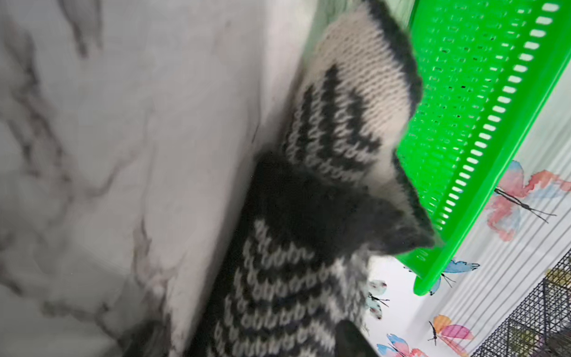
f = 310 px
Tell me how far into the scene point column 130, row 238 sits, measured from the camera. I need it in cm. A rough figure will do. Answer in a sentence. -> The image puts point column 130, row 238 at a depth of 7 centimeters.
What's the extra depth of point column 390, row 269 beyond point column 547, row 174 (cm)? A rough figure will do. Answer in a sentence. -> How much farther point column 390, row 269 is than point column 547, row 174 from the camera: 26 centimeters.
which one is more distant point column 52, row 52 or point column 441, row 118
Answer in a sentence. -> Between point column 52, row 52 and point column 441, row 118, the more distant from the lens is point column 441, row 118.
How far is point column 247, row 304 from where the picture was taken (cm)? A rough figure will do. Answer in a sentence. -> Point column 247, row 304 has a depth from the camera of 10 centimeters.
